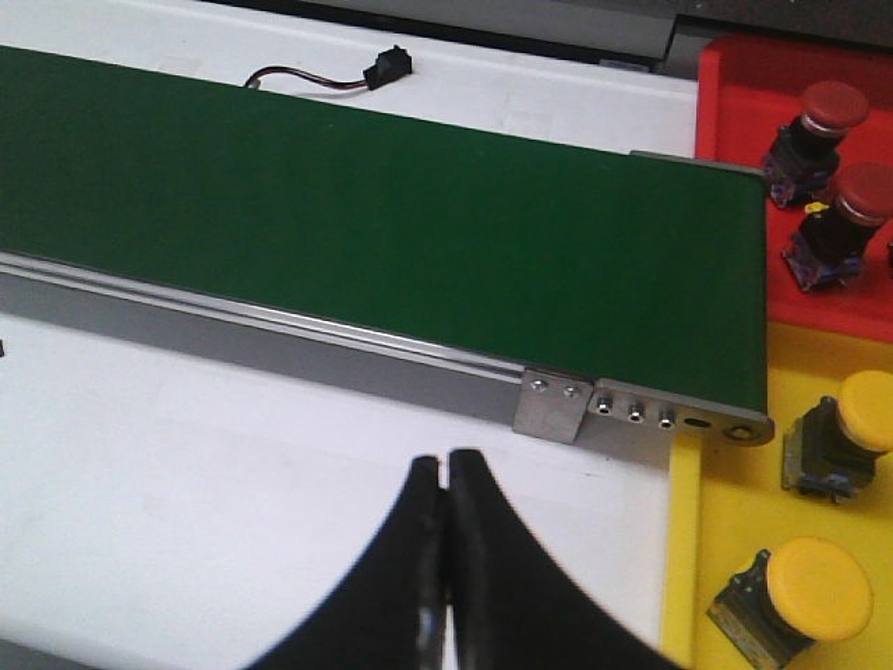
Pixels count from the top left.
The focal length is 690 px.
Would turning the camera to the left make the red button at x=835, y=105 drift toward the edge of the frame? Yes
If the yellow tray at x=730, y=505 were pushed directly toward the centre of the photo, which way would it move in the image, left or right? Left
